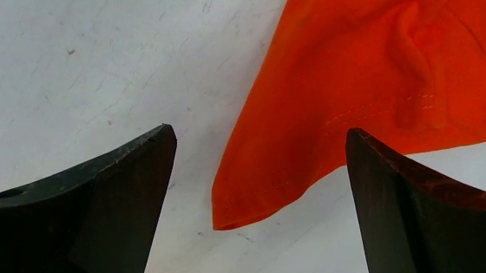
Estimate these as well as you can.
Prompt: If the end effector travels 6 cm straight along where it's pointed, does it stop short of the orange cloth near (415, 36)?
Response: Nope

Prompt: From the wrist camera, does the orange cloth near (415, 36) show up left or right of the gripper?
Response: Right

